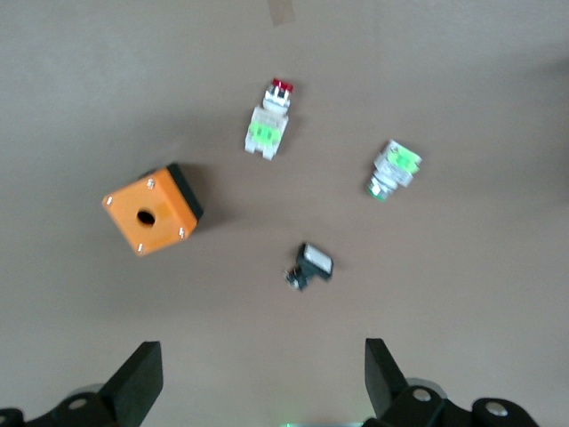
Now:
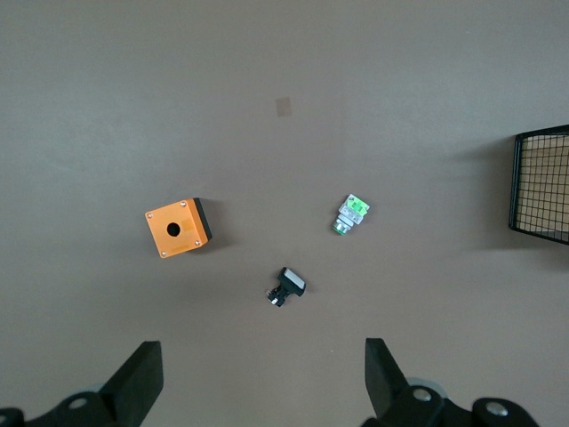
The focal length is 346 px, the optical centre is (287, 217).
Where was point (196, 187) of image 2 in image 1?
[170, 148]
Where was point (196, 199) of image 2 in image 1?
[171, 167]
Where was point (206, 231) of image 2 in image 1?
[194, 208]
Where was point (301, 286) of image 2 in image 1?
[327, 266]
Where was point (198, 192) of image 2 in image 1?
[174, 155]
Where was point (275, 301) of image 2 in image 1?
[295, 283]
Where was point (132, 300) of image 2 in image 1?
[121, 292]
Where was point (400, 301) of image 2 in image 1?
[457, 271]
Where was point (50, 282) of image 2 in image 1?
[17, 279]
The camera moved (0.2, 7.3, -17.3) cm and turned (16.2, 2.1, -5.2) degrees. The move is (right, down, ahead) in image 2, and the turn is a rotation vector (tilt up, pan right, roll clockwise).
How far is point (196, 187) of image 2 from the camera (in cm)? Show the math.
Match in image 1: (170, 148)
Lens distortion: small
With the camera's turn undone = (170, 148) rotated by (-16.2, -2.1, 5.2) degrees = (160, 236)
Disparity in y = 236 - 187 = 49 px
Pixels from centre = 236 - 217 = 19 px
Depth = (focal length · move down - pixels from centre · move ahead) / disparity = (346 · 7.3 - 19 · (-17.3)) / 49 = (2525.8 - (-328.7)) / 49 = 2854.5 / 49 = 58.3 cm
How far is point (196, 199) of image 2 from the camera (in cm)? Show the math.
Match in image 1: (171, 167)
Lens distortion: small
With the camera's turn undone = (171, 167) rotated by (-16.2, -2.1, 5.2) degrees = (158, 254)
Disparity in y = 254 - 199 = 55 px
Pixels from centre = 254 - 217 = 37 px
Depth = (focal length · move down - pixels from centre · move ahead) / disparity = (346 · 7.3 - 37 · (-17.3)) / 55 = (2525.8 - (-640.1)) / 55 = 3165.9 / 55 = 57.6 cm
